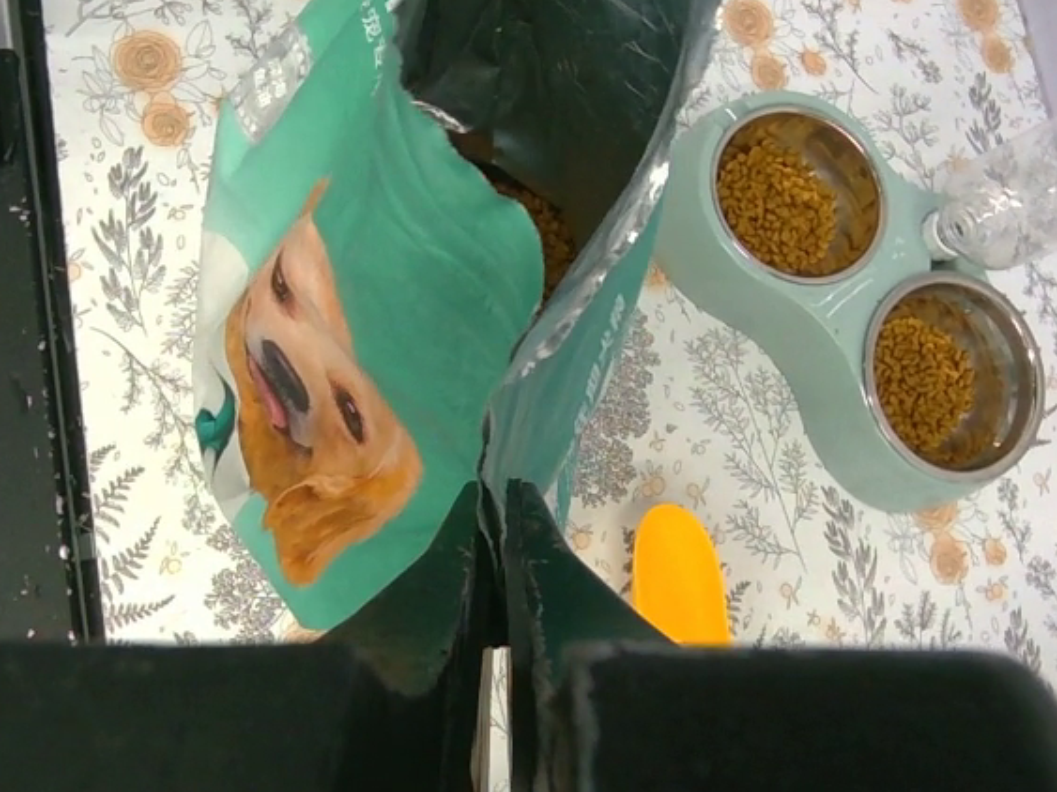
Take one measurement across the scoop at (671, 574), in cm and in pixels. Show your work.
True size ≈ 5.2 cm
Endpoints: (631, 574), (721, 574)
Size in the image = 721 - 631 = 90 px
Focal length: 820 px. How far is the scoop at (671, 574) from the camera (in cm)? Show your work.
Distance from the camera = focal length × true size / size in the image = 820 × 5.2 / 90 = 47.4 cm
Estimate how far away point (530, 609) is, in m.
0.087
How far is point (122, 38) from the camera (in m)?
0.479
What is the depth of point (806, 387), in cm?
52.4
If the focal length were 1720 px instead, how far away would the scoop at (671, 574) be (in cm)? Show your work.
Distance from the camera = focal length × true size / size in the image = 1720 × 5.2 / 90 = 99.4 cm
